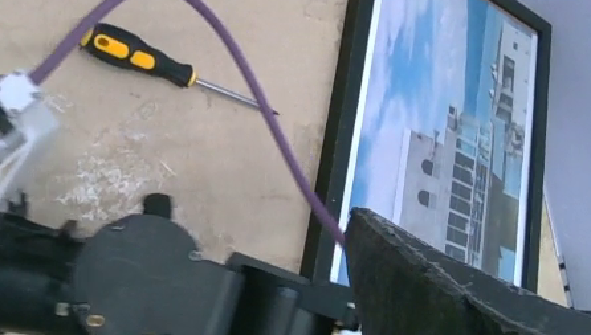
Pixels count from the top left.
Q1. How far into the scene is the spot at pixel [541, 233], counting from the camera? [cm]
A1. 79.4 cm

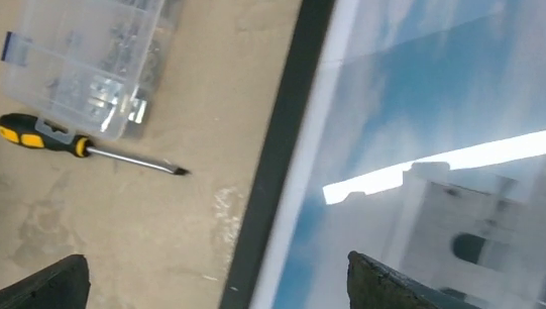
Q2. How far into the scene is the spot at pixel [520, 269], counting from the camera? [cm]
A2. 26.3 cm

